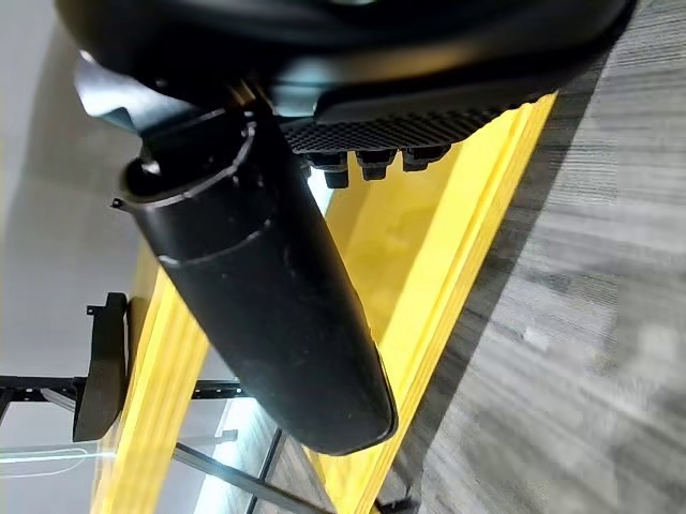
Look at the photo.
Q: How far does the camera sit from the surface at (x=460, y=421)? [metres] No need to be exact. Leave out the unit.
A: 0.65
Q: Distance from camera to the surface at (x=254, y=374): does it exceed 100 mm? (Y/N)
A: N
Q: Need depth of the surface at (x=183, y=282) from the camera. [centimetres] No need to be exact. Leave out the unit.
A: 6
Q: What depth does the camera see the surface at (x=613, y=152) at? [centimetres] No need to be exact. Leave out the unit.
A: 52
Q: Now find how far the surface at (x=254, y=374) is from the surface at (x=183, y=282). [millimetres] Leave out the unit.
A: 24
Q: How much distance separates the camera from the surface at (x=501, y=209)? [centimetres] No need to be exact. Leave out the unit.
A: 42
